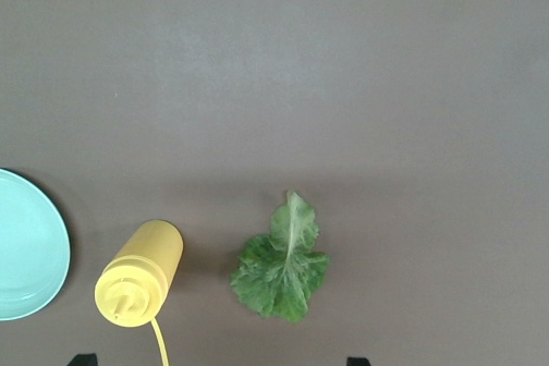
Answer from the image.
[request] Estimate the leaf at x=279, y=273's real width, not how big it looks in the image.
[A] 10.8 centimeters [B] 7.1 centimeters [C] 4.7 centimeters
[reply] A
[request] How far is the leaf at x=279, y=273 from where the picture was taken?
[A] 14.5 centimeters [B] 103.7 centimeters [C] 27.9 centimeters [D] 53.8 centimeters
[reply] D
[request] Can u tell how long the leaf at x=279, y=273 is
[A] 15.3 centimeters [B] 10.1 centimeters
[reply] A
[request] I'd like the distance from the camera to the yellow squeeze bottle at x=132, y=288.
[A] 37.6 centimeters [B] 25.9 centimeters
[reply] A
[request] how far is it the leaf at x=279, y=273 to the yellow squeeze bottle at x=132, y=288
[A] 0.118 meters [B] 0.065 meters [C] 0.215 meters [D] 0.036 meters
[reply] C
